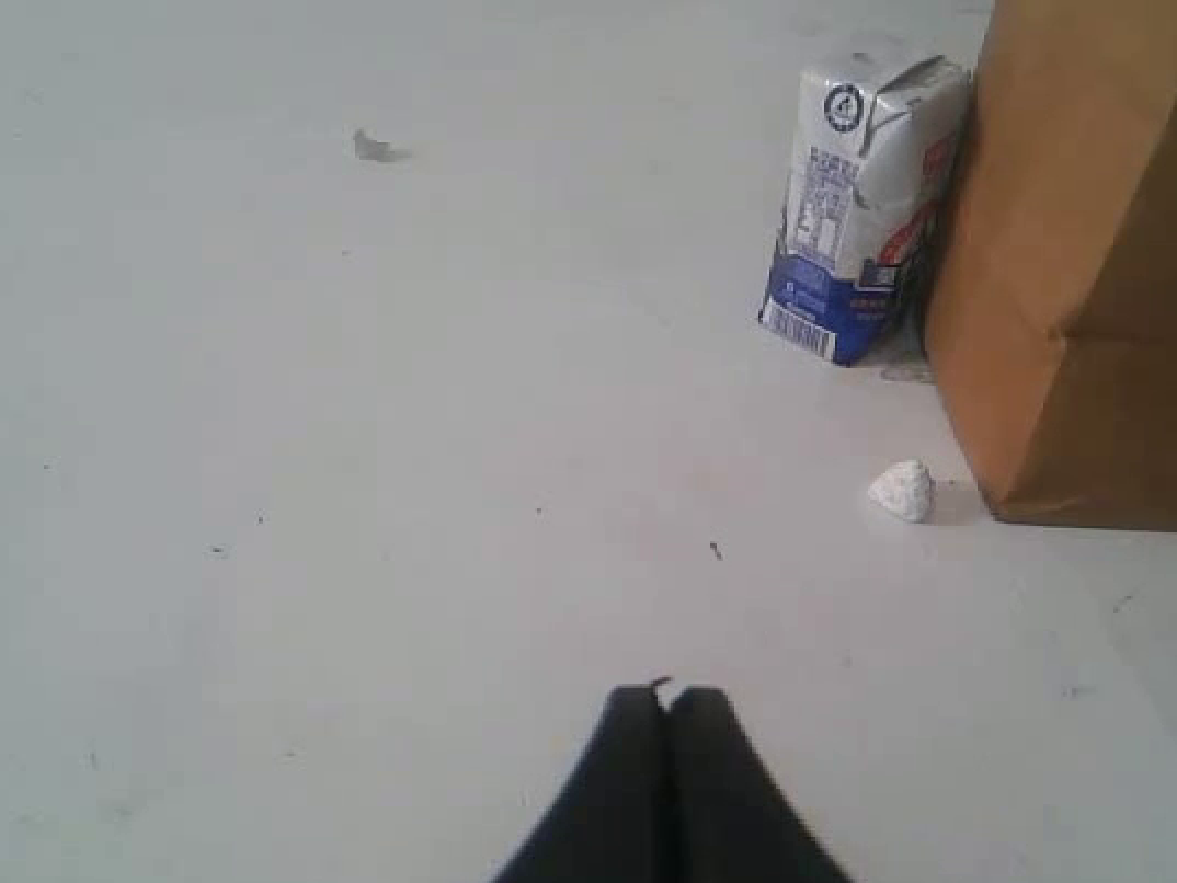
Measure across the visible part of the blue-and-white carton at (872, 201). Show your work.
Actual size ≈ 5.0 cm
Endpoints: (790, 179), (934, 218)
Apparent size = √((934 - 790)² + (218 - 179)²) = 149 px
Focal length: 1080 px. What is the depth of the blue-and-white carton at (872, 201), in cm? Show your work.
Depth = focal length × actual size / apparent size = 1080 × 5.0 / 149 = 36.2 cm
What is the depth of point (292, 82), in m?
0.54
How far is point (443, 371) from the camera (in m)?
0.38
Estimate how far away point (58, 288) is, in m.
0.40
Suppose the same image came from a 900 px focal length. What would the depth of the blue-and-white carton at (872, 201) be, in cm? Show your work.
Depth = focal length × actual size / apparent size = 900 × 5.0 / 149 = 30.2 cm
